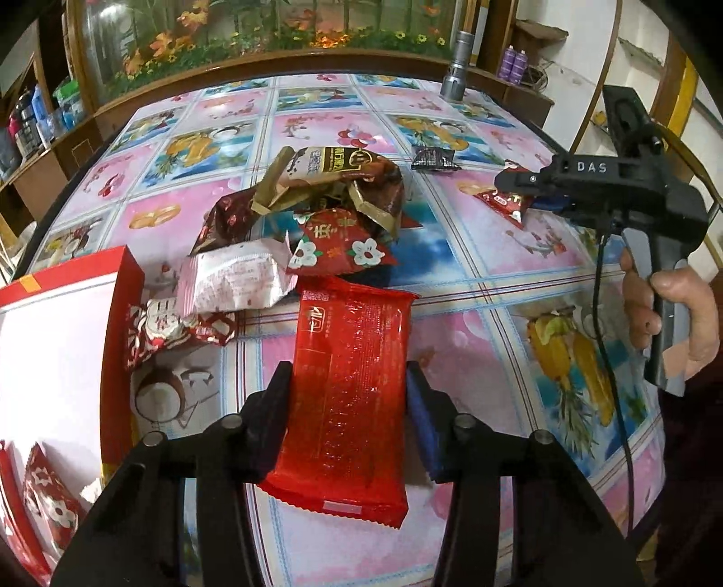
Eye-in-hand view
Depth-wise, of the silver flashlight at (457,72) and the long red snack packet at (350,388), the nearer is the long red snack packet.
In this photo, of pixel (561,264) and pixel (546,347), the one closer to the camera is pixel (546,347).
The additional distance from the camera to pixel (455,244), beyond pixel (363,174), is 32 mm.
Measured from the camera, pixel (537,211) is 219 mm away.
